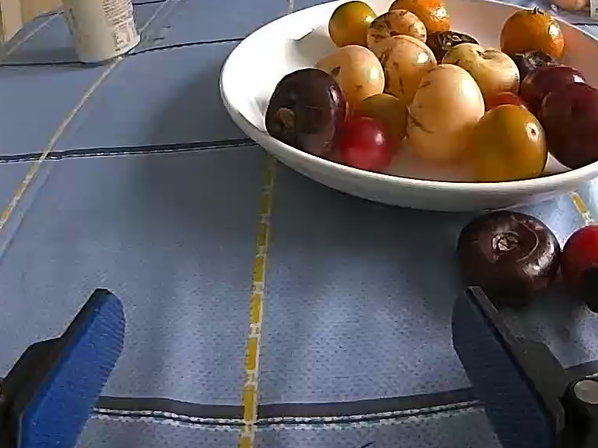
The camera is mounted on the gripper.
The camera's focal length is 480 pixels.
If the photo were rotated 90 degrees counterclockwise, would the dark tomato @ (595,245) appear above or below the dark purple fruit @ (306,112)?
Answer:
Above.
Measuring sideways from the blue cloth @ (52,178), which edge of the frame, right or left, could a ruler reach only in the longest distance?
Answer:
Right.
Suppose the dark tomato @ (595,245) is pushed on its right side, camera view. Does it slide toward the dark purple fruit @ (306,112)?
Answer:
Yes.
Suppose the wrist-camera picture is spun 180 degrees. Of the dark purple fruit @ (306,112) or the dark tomato @ (595,245), which ends up closer to the image's bottom?
Answer:
The dark purple fruit.
